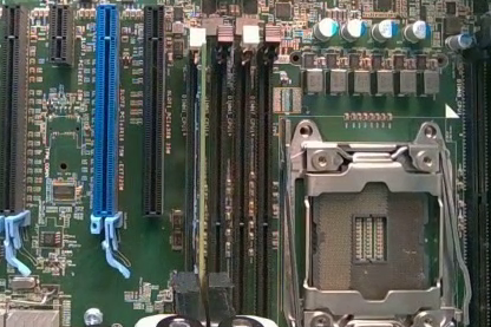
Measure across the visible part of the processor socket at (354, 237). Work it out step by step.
True size: about 7.7 cm
Opposite edges: (284, 237), (456, 239)
Size in pixels = sqrt((456 - 284)^2 + (239 - 237)^2) = 172 px
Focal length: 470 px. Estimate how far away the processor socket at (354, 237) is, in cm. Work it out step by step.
Distance = focal length * true size / size in pixels = 470 * 7.7 / 172 = 21.0 cm
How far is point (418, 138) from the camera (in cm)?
20.7
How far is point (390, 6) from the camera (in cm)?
21.0
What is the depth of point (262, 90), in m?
0.21
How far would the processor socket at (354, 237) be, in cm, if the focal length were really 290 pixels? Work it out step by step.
Distance = focal length * true size / size in pixels = 290 * 7.7 / 172 = 13.0 cm
